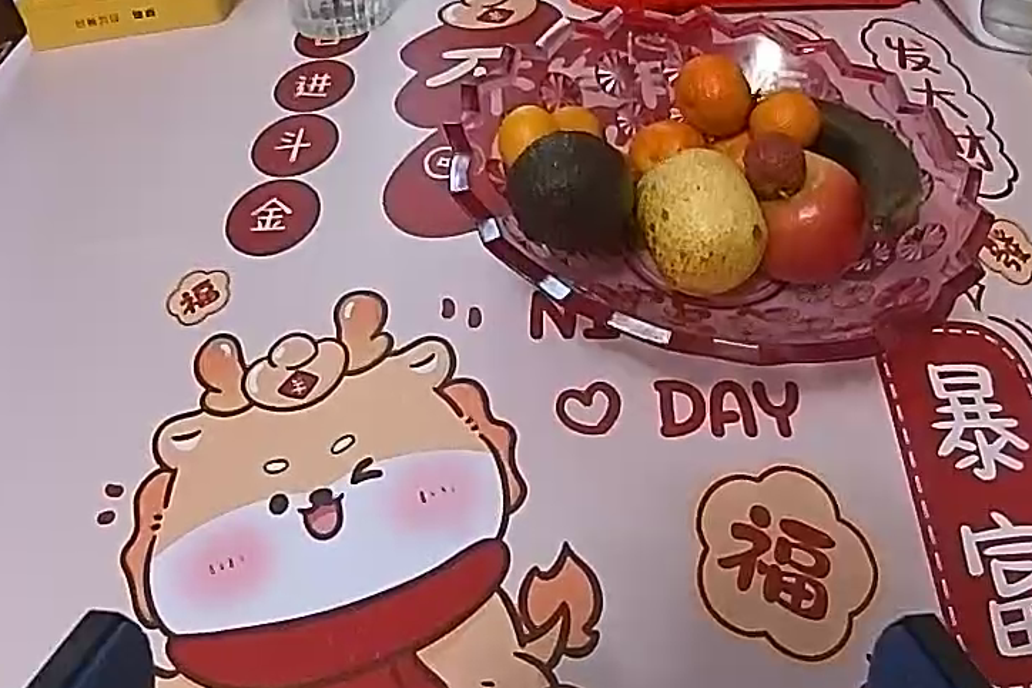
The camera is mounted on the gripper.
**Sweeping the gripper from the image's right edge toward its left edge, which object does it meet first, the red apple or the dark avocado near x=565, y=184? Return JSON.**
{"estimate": "the red apple"}

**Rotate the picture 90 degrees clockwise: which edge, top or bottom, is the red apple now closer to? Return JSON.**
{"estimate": "bottom"}

